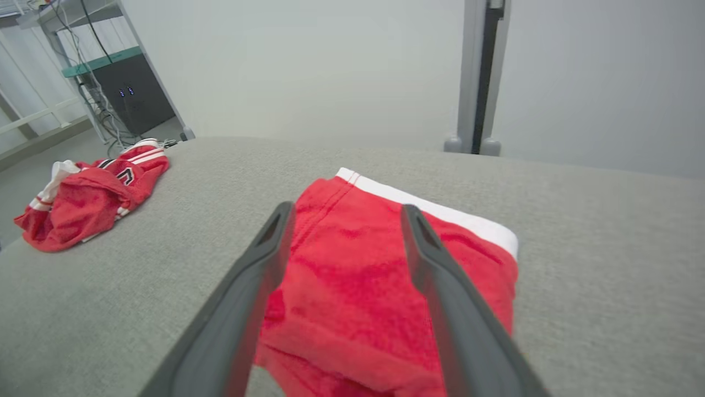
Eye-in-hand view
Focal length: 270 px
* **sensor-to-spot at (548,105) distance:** 50.5 centimeters
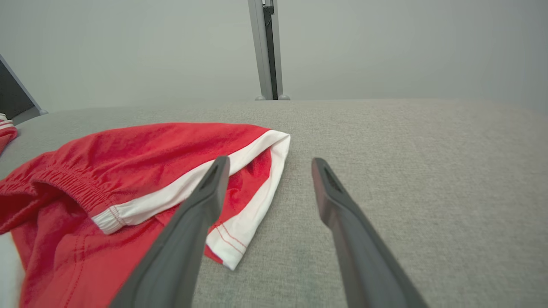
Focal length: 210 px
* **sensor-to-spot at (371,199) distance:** 17.9 centimeters
